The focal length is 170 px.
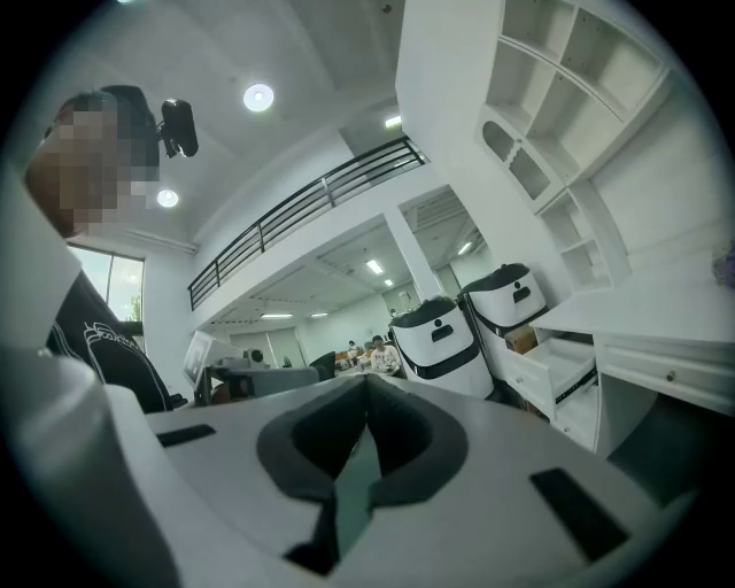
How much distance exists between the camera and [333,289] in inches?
198.64

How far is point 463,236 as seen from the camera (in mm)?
4555

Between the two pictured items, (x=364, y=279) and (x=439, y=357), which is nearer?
(x=439, y=357)

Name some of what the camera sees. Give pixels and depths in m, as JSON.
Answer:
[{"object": "machines", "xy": [442, 334], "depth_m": 1.126}]

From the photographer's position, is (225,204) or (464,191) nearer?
(464,191)

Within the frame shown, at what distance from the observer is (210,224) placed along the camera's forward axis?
3.392 metres

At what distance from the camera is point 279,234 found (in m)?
2.822

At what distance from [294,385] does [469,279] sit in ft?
22.639

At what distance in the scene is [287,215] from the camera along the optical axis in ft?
9.226

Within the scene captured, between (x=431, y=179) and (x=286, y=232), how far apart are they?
2444 mm

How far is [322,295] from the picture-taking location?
5118 mm

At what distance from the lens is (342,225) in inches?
90.56

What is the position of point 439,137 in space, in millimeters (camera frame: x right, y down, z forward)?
(821, -1772, 1512)

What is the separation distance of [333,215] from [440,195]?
5.182 feet

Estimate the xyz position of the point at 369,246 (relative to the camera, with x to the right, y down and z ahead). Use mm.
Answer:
(35, -919, 3424)

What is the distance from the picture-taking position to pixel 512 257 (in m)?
1.402

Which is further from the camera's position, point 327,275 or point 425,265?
point 327,275

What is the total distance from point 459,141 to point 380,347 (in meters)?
2.976
